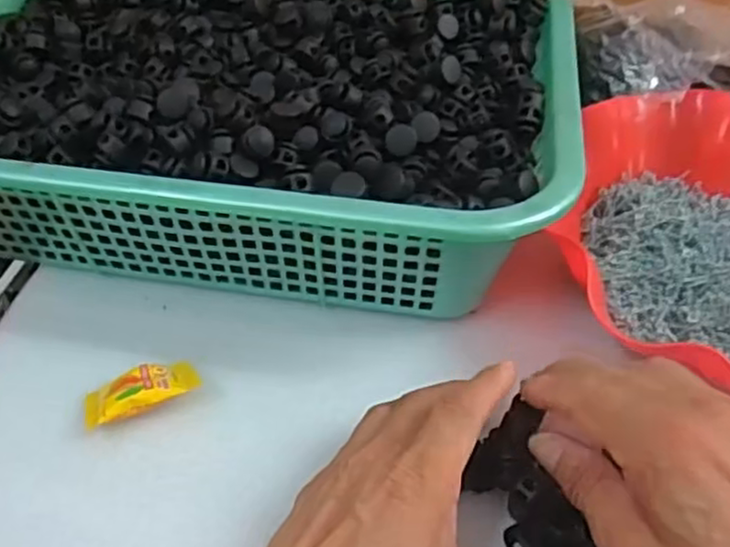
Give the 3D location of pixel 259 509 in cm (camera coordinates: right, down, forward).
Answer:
(-5.1, 11.3, 32.8)

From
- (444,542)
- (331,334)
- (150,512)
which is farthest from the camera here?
(331,334)

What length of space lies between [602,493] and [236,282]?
22.5 cm

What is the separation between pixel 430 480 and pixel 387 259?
5.12 inches

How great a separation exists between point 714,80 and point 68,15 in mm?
433

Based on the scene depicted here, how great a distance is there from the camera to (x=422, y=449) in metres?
0.28

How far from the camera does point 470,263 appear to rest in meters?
0.38

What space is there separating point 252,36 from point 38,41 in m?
0.14

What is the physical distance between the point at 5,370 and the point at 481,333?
26.7cm

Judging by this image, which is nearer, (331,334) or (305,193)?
(305,193)

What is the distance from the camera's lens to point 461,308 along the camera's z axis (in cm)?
40.1

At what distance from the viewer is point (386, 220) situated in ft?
1.11

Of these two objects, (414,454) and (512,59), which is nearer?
(414,454)

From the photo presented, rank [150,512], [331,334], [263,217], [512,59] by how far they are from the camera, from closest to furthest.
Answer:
[150,512] → [263,217] → [331,334] → [512,59]

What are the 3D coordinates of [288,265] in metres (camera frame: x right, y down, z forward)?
(-0.042, -0.004, 0.384)

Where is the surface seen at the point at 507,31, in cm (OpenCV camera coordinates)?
(9.1, -15.5, 47.5)

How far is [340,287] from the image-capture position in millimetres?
393

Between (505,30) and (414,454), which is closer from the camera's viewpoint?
(414,454)

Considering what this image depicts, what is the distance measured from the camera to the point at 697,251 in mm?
422

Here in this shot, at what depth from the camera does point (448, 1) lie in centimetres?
48.8

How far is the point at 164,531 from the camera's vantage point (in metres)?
0.32

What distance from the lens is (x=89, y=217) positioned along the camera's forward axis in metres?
0.38

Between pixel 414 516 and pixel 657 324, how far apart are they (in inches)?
7.70
